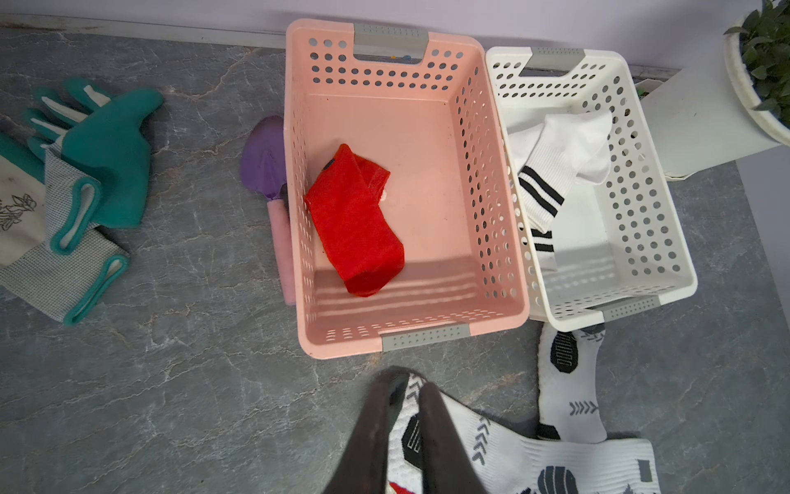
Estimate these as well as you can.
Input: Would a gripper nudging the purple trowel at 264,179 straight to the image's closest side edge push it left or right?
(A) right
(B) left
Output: (B)
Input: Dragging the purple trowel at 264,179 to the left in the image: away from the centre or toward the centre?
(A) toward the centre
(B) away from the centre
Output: (B)
